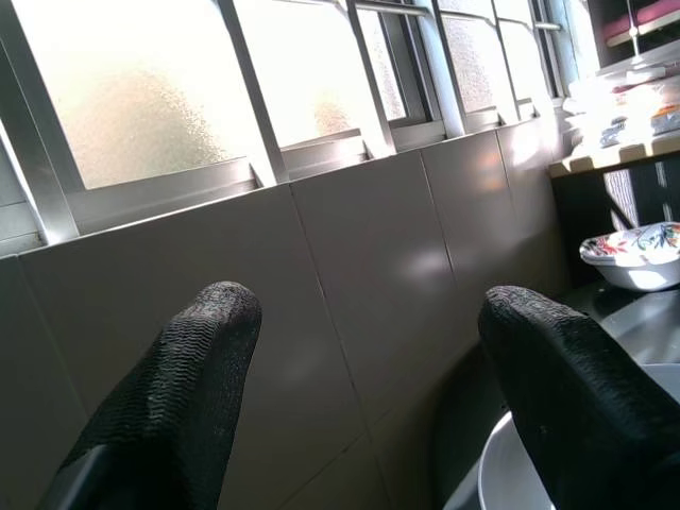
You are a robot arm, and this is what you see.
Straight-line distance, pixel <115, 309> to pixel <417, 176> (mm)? About 352 millimeters, straight-line.
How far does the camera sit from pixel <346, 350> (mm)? I'd say 401 millimeters.
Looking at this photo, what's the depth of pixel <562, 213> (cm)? About 77.6 centimeters.
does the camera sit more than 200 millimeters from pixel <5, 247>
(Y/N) Y
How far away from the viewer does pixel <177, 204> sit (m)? I'd say 0.386 meters.
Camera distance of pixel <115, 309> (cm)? Its depth is about 26.2 centimeters.
